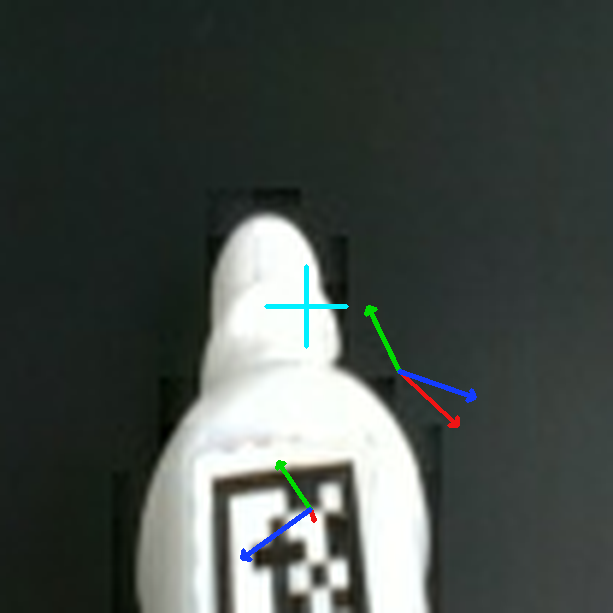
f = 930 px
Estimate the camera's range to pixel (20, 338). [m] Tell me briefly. Maybe 0.183 meters.
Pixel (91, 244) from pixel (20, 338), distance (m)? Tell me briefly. Somewhere around 0.019 meters.
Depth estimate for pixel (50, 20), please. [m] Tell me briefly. It's 0.216 meters away.
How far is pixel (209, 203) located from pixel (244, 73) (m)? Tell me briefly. That's roughly 0.024 meters.
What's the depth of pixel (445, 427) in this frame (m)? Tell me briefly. It's about 0.185 meters away.
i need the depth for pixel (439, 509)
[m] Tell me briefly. 0.178 meters from the camera.
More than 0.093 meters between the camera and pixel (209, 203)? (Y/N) Y
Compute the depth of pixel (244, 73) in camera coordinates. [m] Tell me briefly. About 0.216 meters.
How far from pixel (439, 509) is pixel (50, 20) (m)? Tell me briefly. Estimated: 0.110 meters.
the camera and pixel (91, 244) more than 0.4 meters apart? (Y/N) N
